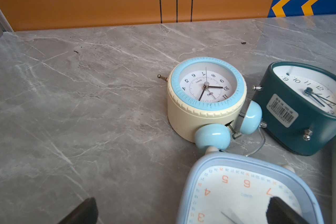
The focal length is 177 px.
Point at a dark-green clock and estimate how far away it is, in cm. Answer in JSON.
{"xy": [302, 111], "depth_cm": 16.1}
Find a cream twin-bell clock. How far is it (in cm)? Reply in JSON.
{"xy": [205, 99], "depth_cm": 17.6}
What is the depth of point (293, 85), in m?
0.191
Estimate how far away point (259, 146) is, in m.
0.195
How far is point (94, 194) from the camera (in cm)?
15.8
